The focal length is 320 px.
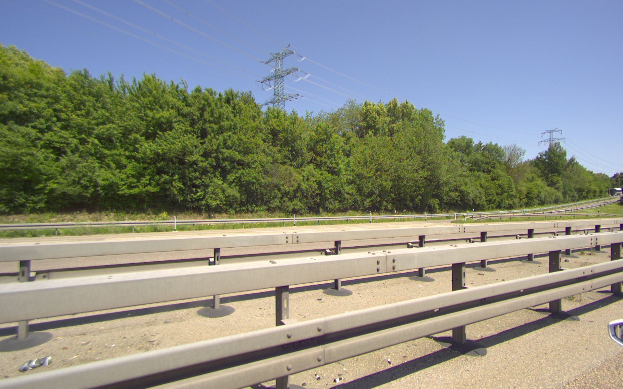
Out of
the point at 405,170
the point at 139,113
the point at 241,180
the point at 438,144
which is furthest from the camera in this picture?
the point at 438,144

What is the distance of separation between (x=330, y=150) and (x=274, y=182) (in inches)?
364

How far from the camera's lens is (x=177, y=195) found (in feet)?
88.8

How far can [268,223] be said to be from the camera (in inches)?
1129

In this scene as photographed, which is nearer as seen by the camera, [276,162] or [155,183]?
[155,183]

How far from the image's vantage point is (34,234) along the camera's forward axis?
5.86m

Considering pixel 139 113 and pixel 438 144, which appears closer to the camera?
pixel 139 113

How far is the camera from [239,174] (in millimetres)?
31387

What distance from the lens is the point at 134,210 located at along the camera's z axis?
1004 inches

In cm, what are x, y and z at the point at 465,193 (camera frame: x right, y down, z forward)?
(2614, -61, 5516)

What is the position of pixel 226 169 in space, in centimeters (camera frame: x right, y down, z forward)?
(-848, -260, 3119)

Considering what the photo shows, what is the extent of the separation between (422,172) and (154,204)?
35063 mm

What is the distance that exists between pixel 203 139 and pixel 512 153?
69.0m

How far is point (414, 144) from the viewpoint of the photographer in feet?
154

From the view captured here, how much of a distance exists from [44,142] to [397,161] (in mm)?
36741

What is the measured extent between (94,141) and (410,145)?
1516 inches

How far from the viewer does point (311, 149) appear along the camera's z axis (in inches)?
1590

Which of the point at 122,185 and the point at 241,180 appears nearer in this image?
the point at 122,185

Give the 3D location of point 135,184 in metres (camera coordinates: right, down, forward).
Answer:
(-15.03, -1.02, 26.89)

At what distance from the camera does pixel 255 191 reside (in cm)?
3203

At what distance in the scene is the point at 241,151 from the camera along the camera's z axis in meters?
33.3

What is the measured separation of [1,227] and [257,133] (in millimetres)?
28849

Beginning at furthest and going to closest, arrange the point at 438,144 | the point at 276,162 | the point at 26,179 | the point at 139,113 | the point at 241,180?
the point at 438,144 → the point at 276,162 → the point at 241,180 → the point at 139,113 → the point at 26,179
